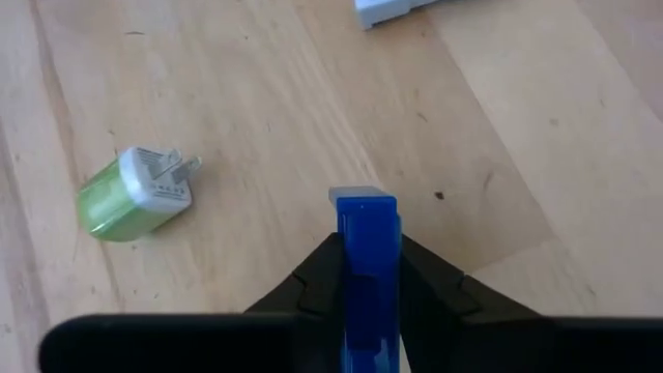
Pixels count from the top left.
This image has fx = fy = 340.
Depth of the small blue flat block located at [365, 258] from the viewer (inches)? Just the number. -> 3.7
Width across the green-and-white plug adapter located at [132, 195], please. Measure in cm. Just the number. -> 3.3
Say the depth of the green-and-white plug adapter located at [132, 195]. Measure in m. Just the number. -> 0.137
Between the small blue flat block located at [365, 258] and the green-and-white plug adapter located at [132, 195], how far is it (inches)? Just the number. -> 4.0
